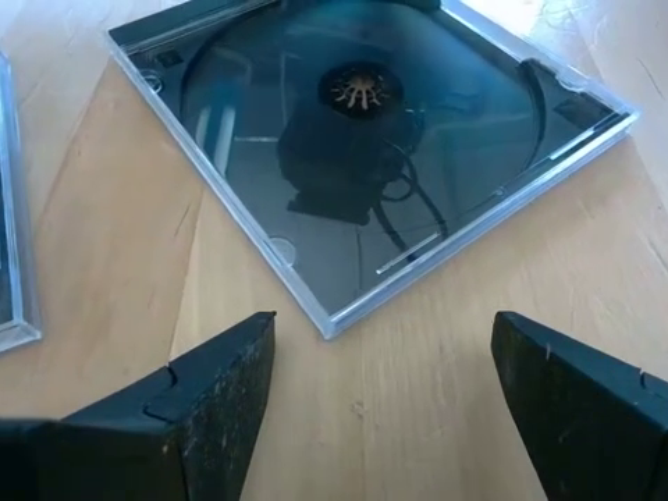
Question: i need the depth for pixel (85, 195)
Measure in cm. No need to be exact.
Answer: 14cm.

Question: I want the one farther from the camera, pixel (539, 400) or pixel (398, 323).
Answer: Pixel (398, 323).

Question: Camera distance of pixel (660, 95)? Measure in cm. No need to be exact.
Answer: 17cm.

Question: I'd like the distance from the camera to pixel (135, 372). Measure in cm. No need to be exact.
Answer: 11cm.

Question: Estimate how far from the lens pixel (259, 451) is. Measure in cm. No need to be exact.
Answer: 10cm.

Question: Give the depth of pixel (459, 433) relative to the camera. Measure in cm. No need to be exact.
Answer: 10cm.

